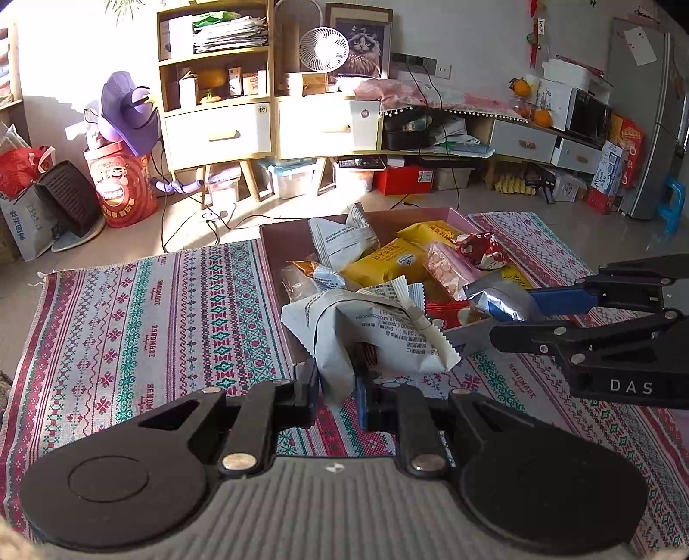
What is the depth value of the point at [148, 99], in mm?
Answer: 809 mm.
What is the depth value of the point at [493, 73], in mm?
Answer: 1184 mm.
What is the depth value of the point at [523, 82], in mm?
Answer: 1165 mm.
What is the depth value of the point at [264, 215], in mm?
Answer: 1113 mm.
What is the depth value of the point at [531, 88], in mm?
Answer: 1194 mm.
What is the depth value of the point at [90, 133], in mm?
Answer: 827 mm.
